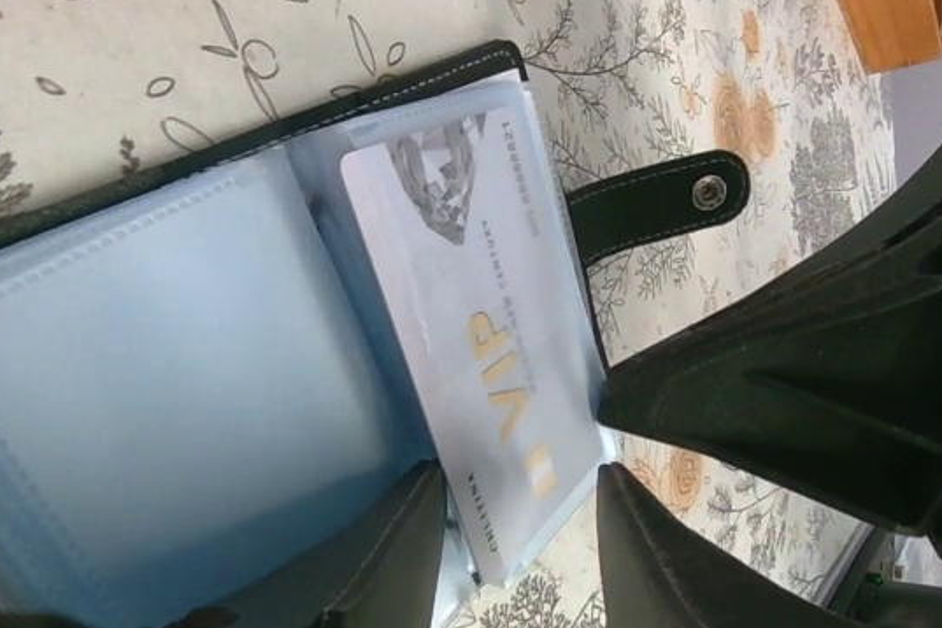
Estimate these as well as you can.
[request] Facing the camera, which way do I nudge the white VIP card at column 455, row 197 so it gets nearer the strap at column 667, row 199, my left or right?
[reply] left
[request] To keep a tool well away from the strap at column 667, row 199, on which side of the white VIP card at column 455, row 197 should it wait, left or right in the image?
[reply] left
